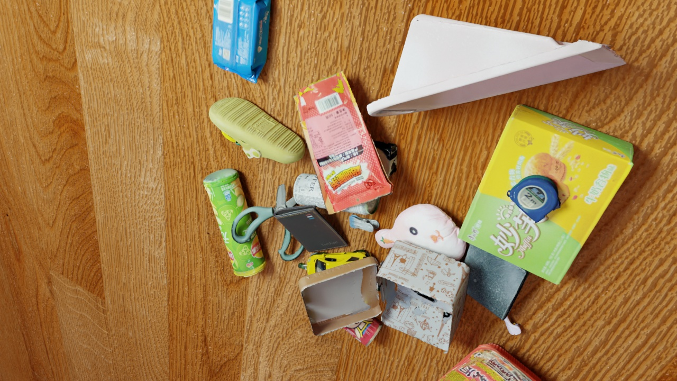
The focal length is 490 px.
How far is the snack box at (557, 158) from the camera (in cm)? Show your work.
Edge pixels: (578, 123), (513, 264)
True span parallel to the image plane ≈ 21.7 cm
Apparent span = √((578 - 513)² + (264 - 123)²) = 155 px
Distance = focal length · true span / apparent span = 490 · 21.7 / 155 = 68.6 cm
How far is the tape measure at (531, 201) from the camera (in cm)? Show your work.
Edge pixels: (522, 178), (550, 211)
True span parallel to the image plane ≈ 5.7 cm
Apparent span = √((550 - 522)² + (211 - 178)²) = 43 px
Distance = focal length · true span / apparent span = 490 · 5.7 / 43 = 65.0 cm
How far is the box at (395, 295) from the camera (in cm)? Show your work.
Edge pixels: (298, 280), (464, 303)
True span parallel to the image plane ≈ 27.9 cm
Apparent span = √((464 - 298)² + (303 - 280)²) = 168 px
Distance = focal length · true span / apparent span = 490 · 27.9 / 168 = 81.4 cm
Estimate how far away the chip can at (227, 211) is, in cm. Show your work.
Edge pixels: (218, 170), (251, 275)
True span parallel to the image plane ≈ 22.5 cm
Apparent span = √((251 - 218)² + (275 - 170)²) = 110 px
Distance = focal length · true span / apparent span = 490 · 22.5 / 110 = 100.2 cm
